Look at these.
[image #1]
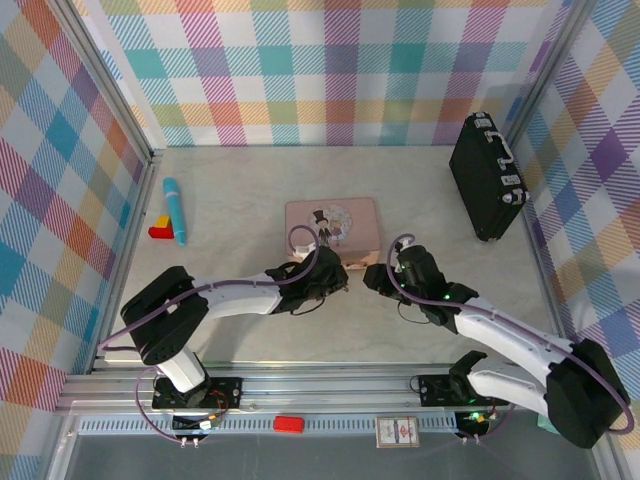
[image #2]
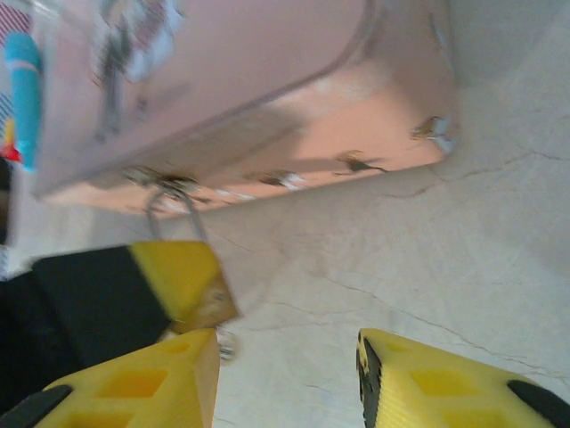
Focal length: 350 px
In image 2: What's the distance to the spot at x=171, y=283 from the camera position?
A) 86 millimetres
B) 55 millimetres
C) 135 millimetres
C
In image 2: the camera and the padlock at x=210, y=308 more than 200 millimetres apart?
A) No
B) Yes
A
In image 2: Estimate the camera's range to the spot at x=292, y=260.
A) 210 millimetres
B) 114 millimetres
A
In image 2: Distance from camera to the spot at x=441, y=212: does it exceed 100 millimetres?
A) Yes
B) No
A
